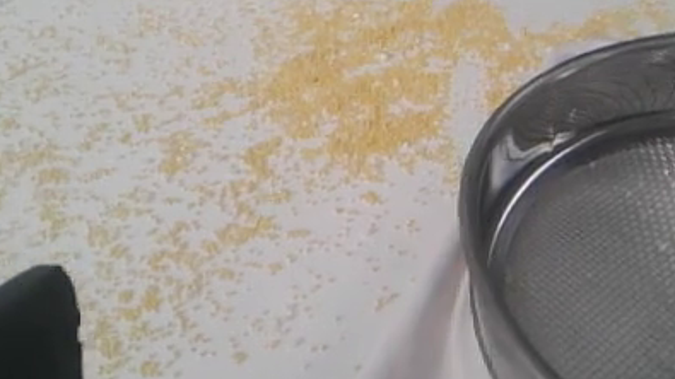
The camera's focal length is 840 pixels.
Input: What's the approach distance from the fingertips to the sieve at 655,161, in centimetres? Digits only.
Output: 20.2
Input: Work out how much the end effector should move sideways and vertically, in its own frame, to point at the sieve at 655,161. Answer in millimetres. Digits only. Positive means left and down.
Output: -103, 69
